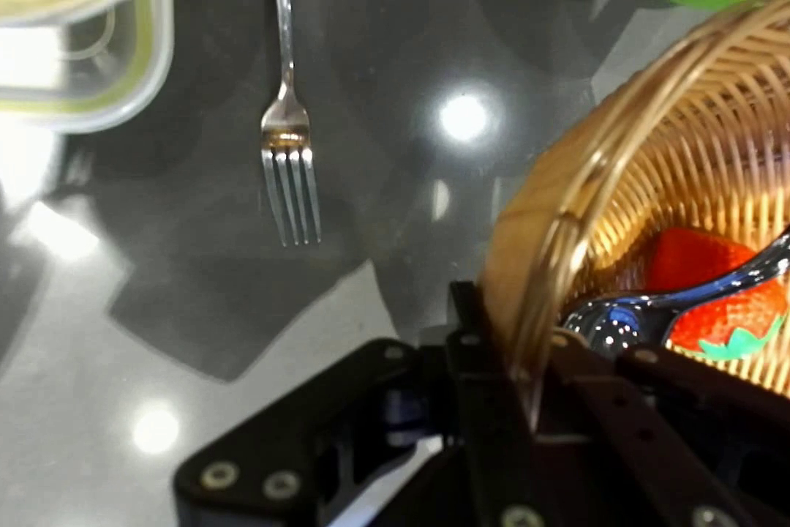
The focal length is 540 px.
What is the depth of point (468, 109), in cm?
30.9
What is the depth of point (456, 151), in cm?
31.4
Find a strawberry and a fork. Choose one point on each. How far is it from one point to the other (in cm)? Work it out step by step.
Strawberry: at (733, 315), depth ≈ 18.2 cm
Fork: at (285, 113), depth ≈ 26.1 cm
Gap across the image ≈ 19.0 cm
Depth gap = 26.1 − 18.2 = 7.9 cm
Distance = √(gap across the image² + depth gap²) = √(19.0² + 7.9²) = 20.6 cm
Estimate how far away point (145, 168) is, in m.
0.24
